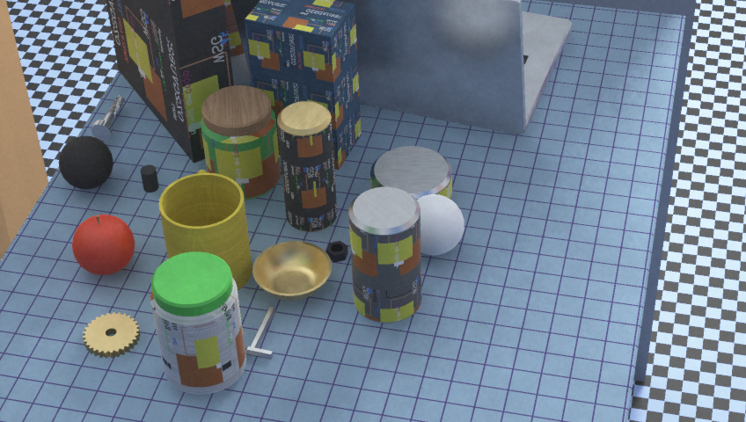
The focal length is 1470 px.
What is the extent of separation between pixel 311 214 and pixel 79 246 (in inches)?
9.15

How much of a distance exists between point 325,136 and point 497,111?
246mm

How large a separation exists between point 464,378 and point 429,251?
154 millimetres

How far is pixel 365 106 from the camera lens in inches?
65.29

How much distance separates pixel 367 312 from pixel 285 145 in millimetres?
183

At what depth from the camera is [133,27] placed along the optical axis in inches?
63.13

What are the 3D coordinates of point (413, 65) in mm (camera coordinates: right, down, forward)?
(44, -156, 1574)

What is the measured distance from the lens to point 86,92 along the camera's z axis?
9.701ft

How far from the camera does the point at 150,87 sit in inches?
64.17

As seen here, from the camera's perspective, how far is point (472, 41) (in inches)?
59.51

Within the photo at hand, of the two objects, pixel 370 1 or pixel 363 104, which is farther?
pixel 363 104

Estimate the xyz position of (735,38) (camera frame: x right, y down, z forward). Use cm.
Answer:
(75.0, -35.7, 302.7)

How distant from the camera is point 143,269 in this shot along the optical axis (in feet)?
4.820

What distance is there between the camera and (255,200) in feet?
5.060

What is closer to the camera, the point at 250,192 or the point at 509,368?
the point at 509,368

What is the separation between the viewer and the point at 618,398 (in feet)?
4.337

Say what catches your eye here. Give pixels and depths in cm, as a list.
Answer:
- nut [337,248]: 147.8 cm
- jar [242,138]: 148.7 cm

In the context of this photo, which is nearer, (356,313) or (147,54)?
(356,313)
